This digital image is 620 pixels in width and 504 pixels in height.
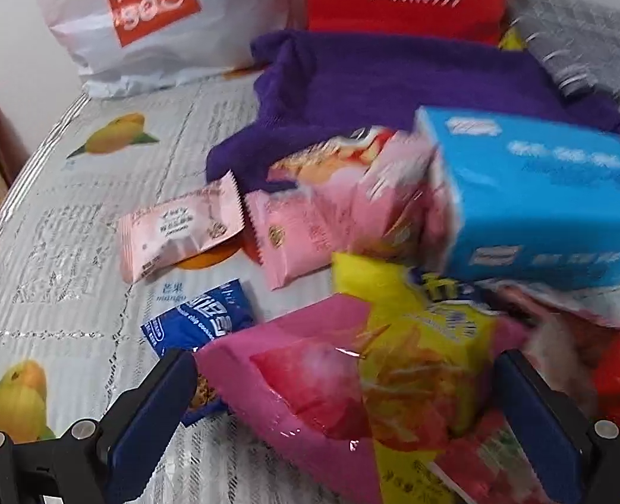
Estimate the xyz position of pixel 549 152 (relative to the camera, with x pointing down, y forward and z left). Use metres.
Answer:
(-0.050, 0.149, -0.119)

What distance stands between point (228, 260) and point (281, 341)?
0.084 m

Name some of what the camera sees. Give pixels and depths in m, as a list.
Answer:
- pink-and-yellow crisp bag (351, 389): 0.104 m

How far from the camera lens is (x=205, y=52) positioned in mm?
313

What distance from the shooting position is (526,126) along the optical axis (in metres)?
0.165

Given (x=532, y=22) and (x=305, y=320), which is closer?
(x=305, y=320)

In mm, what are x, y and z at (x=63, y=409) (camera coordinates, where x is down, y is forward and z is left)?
(75, 135, 121)

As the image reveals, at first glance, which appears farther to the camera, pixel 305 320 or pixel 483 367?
pixel 305 320

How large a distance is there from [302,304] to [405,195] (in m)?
0.073

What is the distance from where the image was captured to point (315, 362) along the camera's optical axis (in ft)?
0.360

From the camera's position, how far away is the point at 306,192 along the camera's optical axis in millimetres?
164

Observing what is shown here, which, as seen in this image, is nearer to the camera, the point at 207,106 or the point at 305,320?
the point at 305,320

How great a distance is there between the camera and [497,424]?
3.72 inches

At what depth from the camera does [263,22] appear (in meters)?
0.316

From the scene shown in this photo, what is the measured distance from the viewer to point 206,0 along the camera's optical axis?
0.266m

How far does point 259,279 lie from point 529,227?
0.128m

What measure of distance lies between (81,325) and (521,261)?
8.71 inches

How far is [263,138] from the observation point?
20.0cm
